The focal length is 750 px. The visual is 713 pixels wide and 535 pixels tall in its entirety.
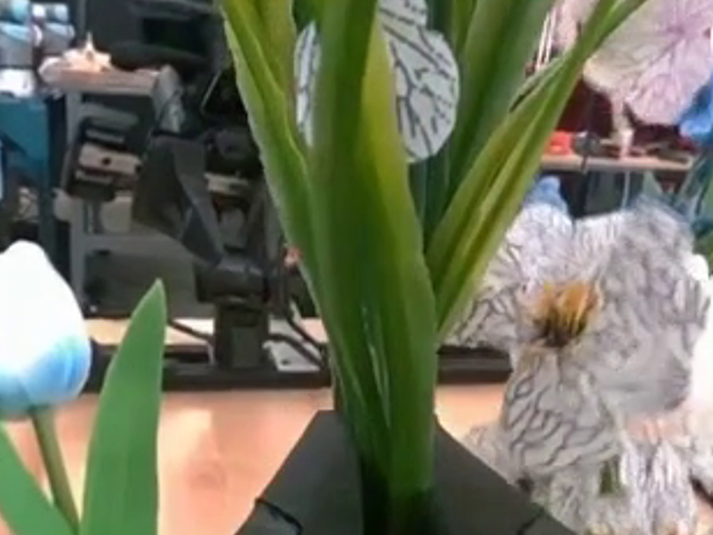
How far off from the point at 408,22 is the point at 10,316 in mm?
140

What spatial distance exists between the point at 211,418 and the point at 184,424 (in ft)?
0.098

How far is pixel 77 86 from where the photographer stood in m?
2.580

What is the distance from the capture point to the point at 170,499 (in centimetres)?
56.4

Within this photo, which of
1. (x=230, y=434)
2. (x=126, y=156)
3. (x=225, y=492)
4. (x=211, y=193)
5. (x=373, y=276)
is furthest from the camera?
(x=230, y=434)

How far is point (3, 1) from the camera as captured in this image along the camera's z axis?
257.0 centimetres

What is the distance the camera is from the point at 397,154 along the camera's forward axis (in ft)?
0.281

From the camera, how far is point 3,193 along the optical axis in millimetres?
2638

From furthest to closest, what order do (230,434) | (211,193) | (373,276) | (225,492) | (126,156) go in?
(230,434) > (225,492) > (211,193) > (126,156) > (373,276)

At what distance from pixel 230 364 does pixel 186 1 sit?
384 millimetres

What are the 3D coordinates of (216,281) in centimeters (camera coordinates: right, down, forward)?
(-13.7, 1.4, 71.4)

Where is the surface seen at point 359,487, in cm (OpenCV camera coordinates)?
(0.0, 2.4, 7.8)

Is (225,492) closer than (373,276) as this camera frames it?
No

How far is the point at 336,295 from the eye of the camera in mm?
89

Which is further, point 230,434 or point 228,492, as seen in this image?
point 230,434

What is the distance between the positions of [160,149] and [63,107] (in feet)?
8.154

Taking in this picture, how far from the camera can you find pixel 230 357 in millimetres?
748

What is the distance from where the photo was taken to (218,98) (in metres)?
0.489

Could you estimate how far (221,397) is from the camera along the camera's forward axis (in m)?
0.731

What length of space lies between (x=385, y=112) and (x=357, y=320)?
0.024 m

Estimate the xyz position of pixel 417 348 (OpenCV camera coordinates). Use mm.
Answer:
(7, 10, 88)

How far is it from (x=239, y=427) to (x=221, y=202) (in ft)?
0.861

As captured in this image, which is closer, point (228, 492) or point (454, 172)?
point (454, 172)
